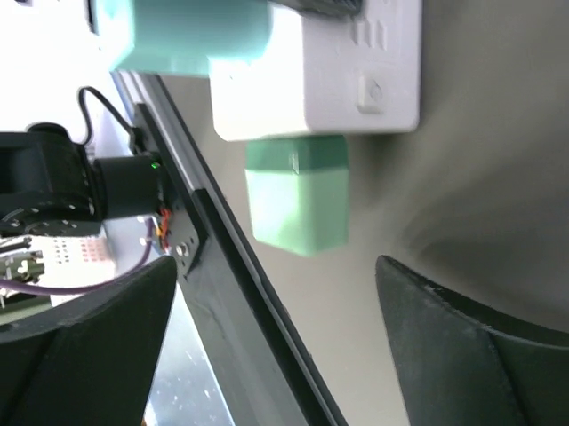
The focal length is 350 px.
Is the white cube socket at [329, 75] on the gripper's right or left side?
right
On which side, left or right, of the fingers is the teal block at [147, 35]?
left
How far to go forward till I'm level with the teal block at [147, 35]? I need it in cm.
1.2
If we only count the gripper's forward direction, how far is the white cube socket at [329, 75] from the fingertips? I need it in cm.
2.1
